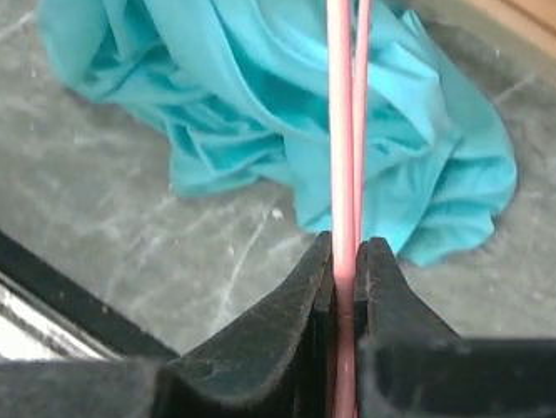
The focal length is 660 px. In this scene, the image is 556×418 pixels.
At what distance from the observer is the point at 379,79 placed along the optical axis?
388 mm

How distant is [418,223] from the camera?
0.489 meters

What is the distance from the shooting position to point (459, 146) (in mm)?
488

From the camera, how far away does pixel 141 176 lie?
555 mm

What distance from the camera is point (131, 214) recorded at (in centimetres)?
55.4

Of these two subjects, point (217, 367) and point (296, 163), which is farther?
point (296, 163)

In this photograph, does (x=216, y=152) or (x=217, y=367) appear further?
(x=216, y=152)

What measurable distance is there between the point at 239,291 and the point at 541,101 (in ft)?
0.955

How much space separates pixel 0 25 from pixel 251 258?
28.8cm

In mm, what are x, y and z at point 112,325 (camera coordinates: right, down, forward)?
(-130, 92, 557)

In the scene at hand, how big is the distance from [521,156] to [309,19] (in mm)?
207

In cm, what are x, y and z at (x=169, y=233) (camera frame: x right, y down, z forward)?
(-8.5, 1.9, 54.9)

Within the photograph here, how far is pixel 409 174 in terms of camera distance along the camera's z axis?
1.609 ft

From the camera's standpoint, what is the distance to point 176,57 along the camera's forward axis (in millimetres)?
453

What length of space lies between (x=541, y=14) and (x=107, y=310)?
0.429 m

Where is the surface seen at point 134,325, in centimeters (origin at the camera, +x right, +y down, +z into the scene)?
(-11.1, 9.1, 55.0)

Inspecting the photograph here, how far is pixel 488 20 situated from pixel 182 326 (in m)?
0.339

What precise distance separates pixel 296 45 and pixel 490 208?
197 mm

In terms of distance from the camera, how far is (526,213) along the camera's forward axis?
511 millimetres

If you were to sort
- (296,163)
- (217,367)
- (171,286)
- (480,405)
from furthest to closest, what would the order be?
(171,286) > (296,163) > (217,367) > (480,405)

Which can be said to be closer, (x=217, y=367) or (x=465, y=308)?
(x=217, y=367)

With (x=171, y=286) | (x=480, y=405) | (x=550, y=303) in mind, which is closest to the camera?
(x=480, y=405)

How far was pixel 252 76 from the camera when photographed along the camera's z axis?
447 millimetres
